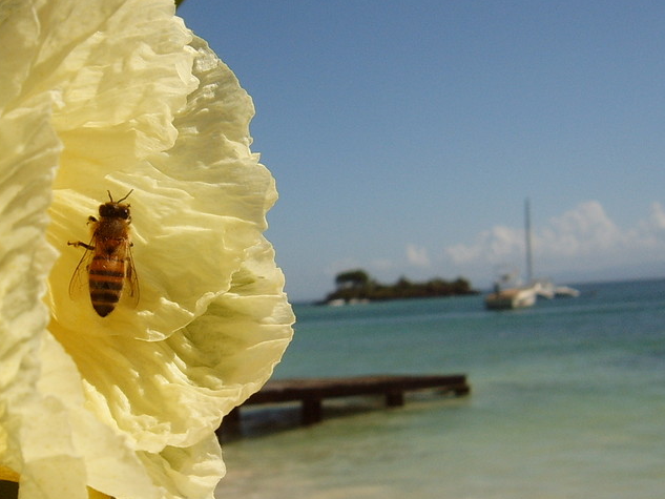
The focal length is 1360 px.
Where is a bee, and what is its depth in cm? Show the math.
Location: (107, 256)
Edge pixels: (101, 316), (111, 194)
Span in the image = sqrt((111 - 101)**2 + (316 - 194)**2) = 122 px
Physical span ~ 1.5 cm
Depth = focal length * physical span / span in the image = 1360 * 1.5 / 122 = 16.7 cm
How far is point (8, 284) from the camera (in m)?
0.129
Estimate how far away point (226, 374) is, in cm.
17.5
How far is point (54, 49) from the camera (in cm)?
14.1
